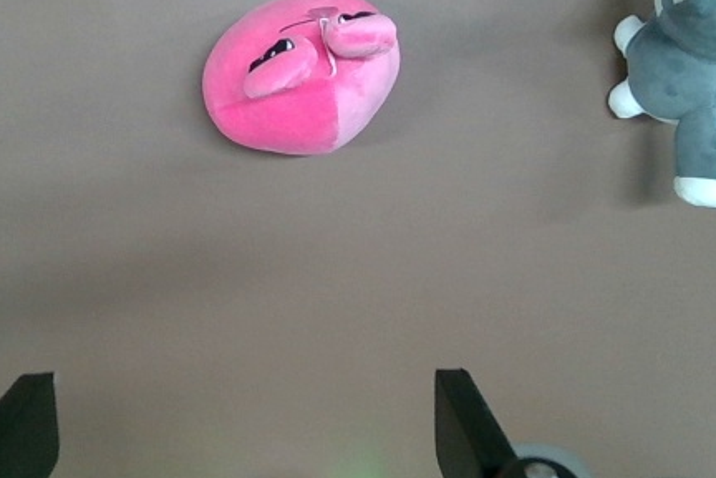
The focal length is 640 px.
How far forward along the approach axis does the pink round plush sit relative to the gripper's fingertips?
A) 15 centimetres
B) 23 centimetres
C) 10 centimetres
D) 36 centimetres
D
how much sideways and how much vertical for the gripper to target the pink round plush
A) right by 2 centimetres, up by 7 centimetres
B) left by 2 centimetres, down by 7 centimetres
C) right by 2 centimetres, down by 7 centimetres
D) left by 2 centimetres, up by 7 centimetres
A
